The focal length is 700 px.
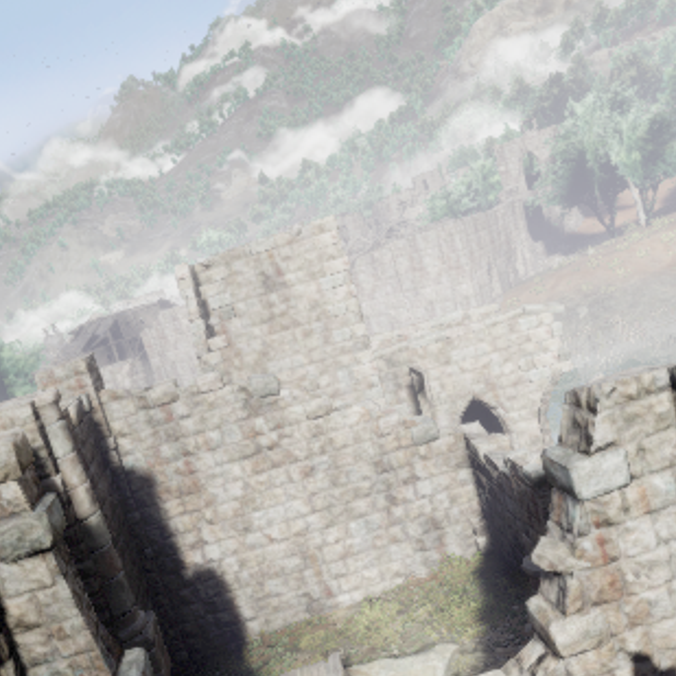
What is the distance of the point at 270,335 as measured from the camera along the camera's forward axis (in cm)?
2218

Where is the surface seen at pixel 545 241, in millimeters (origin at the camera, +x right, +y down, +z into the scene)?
(19015, -8625, 71125)

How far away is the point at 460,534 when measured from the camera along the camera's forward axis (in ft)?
60.8

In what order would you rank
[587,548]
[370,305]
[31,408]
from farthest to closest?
[370,305] > [31,408] > [587,548]

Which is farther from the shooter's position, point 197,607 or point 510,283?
point 510,283

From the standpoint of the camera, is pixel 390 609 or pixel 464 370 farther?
pixel 464 370

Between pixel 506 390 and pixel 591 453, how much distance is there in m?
15.2

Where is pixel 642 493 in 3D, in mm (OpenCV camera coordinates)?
(3621, 1946, 8973)

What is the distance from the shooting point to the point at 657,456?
8.96 meters

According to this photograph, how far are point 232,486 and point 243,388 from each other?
100 inches

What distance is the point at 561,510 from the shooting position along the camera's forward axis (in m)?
9.28

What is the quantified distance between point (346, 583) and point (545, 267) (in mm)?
49342

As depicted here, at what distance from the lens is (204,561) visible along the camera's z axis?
17338mm

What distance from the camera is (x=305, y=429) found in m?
17.6

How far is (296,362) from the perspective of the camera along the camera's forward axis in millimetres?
22323

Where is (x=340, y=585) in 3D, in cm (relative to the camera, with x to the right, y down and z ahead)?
(-1, 655, 1802)

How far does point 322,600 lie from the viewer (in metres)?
18.0

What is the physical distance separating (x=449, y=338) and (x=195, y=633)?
39.8 feet

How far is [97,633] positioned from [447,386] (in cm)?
1690

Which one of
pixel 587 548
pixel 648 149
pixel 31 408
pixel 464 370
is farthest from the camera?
pixel 648 149

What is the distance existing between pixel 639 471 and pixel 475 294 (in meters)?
40.9

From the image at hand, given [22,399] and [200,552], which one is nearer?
[22,399]

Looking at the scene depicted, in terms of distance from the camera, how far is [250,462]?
57.0 feet
